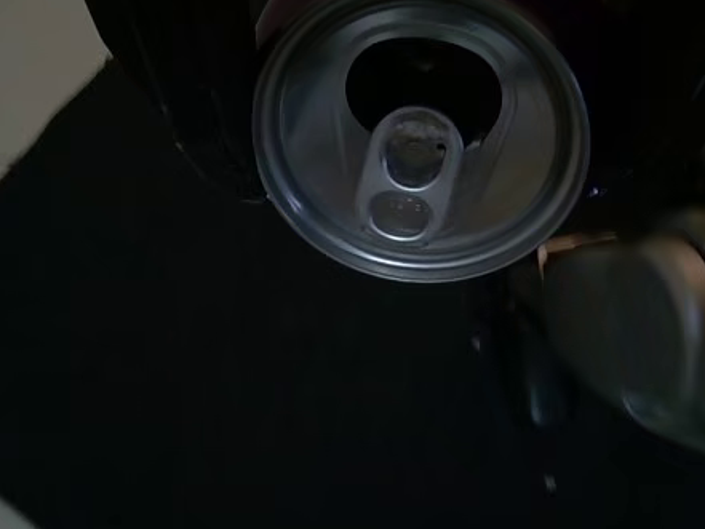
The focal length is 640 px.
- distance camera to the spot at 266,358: 61.3 cm
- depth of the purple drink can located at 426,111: 7.8 cm
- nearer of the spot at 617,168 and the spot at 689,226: The spot at 617,168
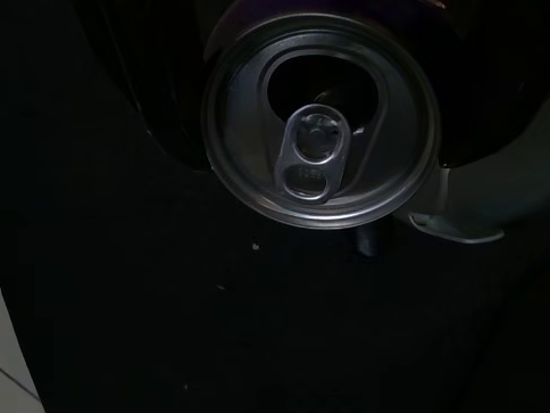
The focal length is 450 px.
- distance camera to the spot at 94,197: 61.0 cm
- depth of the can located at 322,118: 8.0 cm
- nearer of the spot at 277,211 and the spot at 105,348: The spot at 277,211
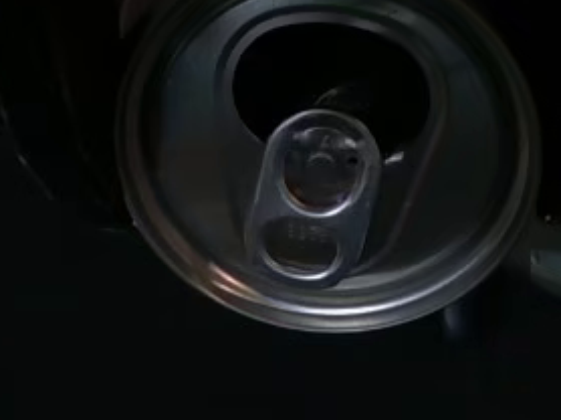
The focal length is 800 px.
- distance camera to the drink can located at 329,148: 8.2 cm
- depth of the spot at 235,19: 8.3 cm
